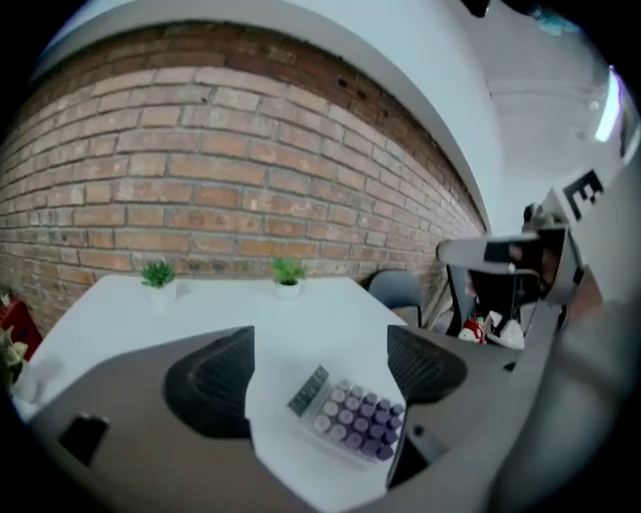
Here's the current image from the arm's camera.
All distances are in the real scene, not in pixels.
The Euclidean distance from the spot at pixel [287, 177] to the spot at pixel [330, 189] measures 13 cm.
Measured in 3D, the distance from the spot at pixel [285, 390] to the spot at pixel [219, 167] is 44 cm.
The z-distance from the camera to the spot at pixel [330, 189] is 41 cm.
